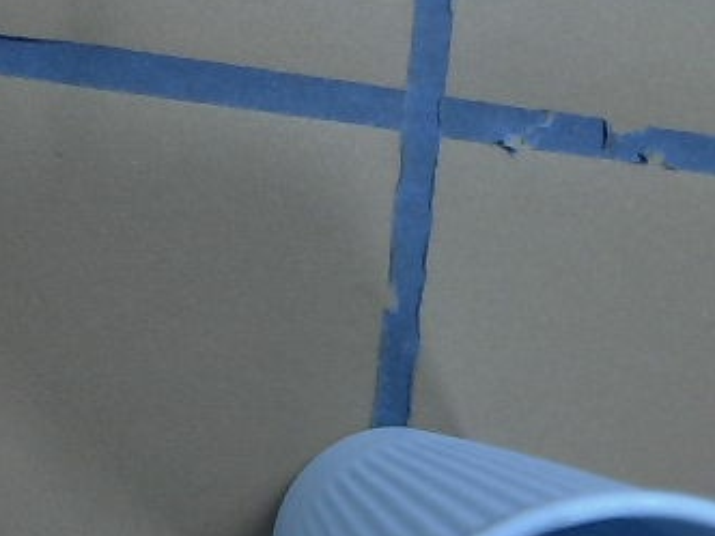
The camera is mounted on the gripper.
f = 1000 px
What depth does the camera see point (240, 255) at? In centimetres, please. Maybe 22.7 centimetres.
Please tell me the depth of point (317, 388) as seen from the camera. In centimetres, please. 23.4 centimetres.
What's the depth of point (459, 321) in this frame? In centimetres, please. 24.3 centimetres.
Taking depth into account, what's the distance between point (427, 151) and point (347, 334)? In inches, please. They're about 1.9 inches apart.
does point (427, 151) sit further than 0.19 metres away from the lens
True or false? True
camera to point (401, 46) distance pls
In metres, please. Roughly 0.236 metres.
